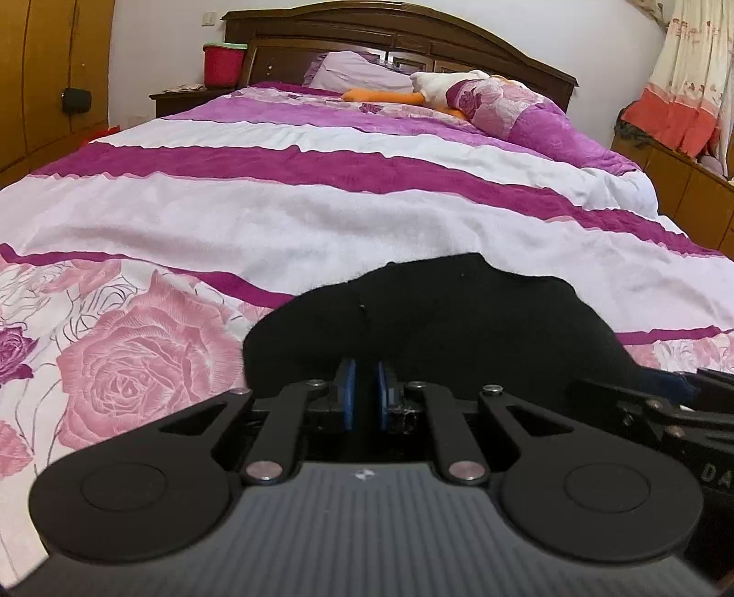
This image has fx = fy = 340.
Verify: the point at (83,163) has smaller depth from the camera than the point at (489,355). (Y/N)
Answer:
N
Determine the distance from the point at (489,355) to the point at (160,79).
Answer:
2415mm
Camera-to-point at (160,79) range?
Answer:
1595mm
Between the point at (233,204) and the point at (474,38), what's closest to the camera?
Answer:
the point at (233,204)
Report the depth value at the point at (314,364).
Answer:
151mm
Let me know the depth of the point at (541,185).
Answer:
547mm
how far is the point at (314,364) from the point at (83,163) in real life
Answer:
593mm
